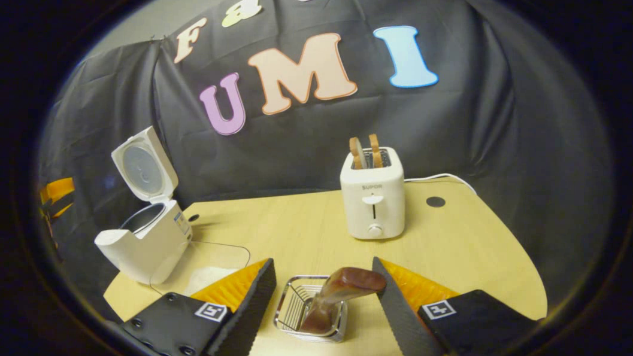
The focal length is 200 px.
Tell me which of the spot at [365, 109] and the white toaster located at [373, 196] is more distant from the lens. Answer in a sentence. Seen from the camera, of the spot at [365, 109] and the white toaster located at [373, 196] the further one is the spot at [365, 109].
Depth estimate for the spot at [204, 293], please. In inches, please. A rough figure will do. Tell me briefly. The spot at [204, 293] is at a depth of 3 inches.
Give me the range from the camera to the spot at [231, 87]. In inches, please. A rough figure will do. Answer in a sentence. The distance between the lens and the spot at [231, 87] is 27 inches.
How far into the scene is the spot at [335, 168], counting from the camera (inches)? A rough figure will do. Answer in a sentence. The spot at [335, 168] appears at a camera distance of 28 inches.
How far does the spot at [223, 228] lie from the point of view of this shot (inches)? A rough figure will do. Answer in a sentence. The spot at [223, 228] lies at roughly 22 inches from the camera.
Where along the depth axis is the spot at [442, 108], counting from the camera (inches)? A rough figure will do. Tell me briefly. The depth of the spot at [442, 108] is 19 inches.
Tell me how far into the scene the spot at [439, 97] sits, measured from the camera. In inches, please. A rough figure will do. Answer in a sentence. In camera coordinates, the spot at [439, 97] has a depth of 19 inches.
